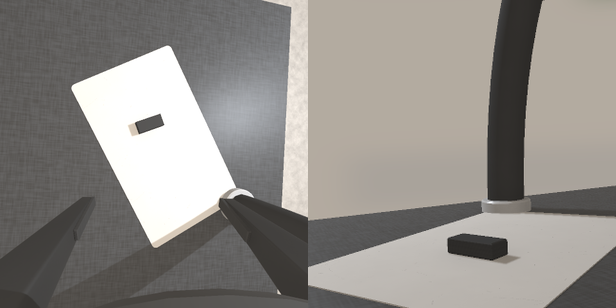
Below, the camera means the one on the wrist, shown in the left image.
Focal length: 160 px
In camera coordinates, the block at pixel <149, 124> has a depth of 15.0 inches.
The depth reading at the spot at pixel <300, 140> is 61.2 inches.
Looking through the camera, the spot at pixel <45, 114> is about 13.6 inches away.
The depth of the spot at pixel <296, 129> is 60.9 inches.
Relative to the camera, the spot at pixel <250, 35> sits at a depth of 18.3 inches.
